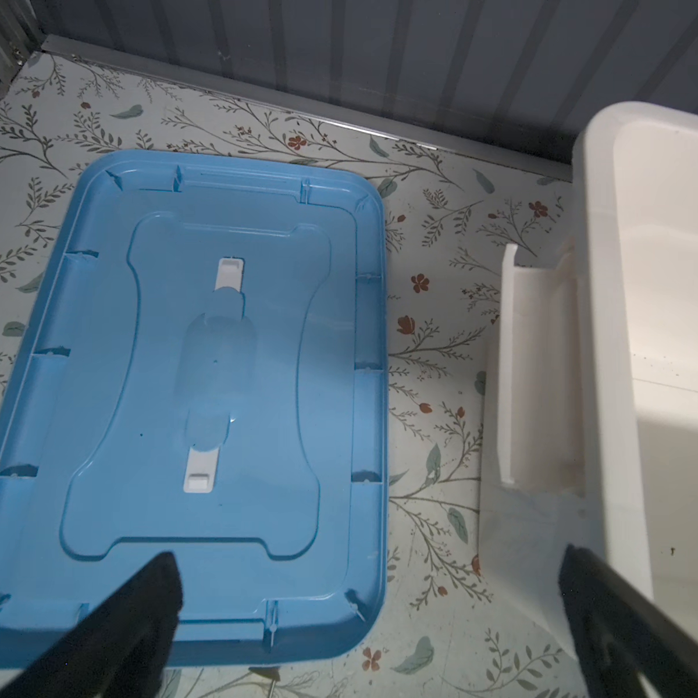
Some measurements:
- On which side should I place a label so it stays clear of the blue lid at pixel (191, 430), right or left?
- Right
- Turned upside down, would this picture show the blue lid at pixel (191, 430) on the gripper's left?
- No
